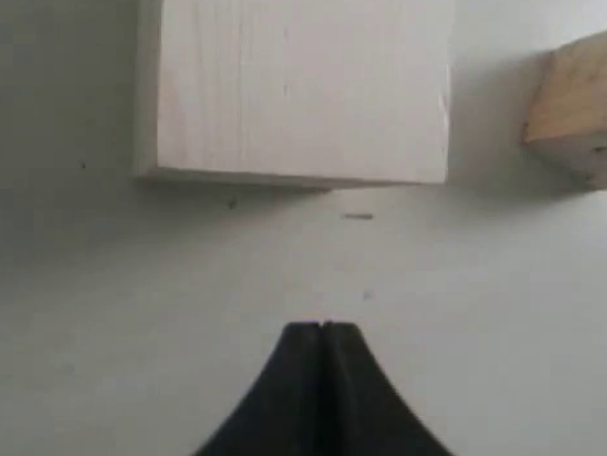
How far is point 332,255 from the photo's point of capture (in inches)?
9.80

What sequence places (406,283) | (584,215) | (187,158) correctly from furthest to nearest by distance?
(584,215) > (406,283) > (187,158)

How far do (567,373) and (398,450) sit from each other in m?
0.241

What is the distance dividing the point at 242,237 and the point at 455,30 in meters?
0.127

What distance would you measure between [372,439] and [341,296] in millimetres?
172

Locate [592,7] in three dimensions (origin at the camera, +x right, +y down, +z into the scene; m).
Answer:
(0.135, -0.103, 0.291)

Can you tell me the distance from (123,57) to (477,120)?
146 millimetres

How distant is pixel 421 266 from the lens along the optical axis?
0.262 metres

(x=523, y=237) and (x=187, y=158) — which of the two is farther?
(x=523, y=237)

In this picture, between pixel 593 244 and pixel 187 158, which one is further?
pixel 593 244

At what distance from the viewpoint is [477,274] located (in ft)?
0.890

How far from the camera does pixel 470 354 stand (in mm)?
271

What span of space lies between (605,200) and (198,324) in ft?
0.639

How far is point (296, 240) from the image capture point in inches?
9.59

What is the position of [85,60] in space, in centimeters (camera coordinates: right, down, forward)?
(-7.4, -5.7, 21.7)

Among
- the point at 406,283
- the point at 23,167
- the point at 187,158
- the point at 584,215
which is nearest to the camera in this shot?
the point at 187,158

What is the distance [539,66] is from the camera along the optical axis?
0.281 meters

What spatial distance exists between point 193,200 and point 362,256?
71 mm

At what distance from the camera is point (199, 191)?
23.1cm

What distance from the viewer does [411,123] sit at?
15.8 centimetres

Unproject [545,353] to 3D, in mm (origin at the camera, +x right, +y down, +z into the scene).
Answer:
(108, 56, 284)

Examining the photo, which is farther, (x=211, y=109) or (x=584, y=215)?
(x=584, y=215)

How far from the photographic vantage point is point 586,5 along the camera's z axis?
0.953 ft
